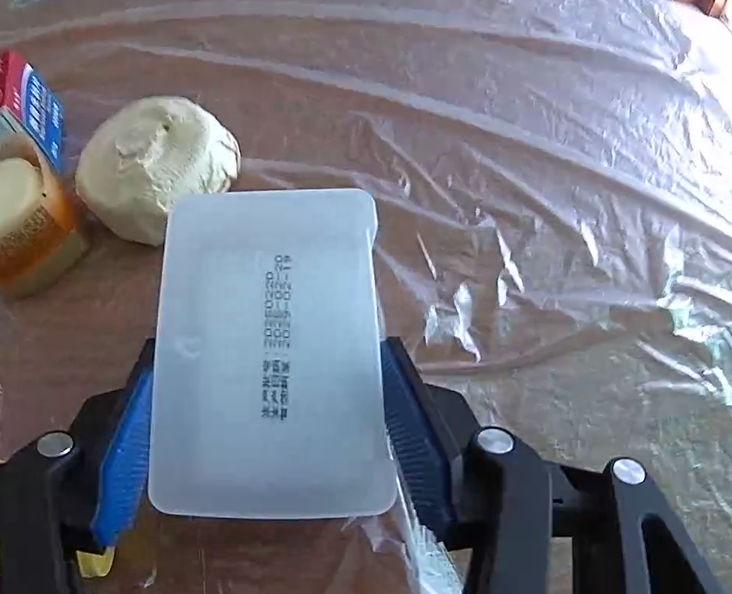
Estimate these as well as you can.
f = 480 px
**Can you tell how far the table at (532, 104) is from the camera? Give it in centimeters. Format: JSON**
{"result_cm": 18.5}

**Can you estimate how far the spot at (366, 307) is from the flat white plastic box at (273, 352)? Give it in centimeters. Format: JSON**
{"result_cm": 2.6}

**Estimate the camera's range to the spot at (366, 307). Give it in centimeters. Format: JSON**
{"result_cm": 11.7}

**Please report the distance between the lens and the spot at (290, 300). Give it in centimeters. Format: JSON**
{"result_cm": 11.0}

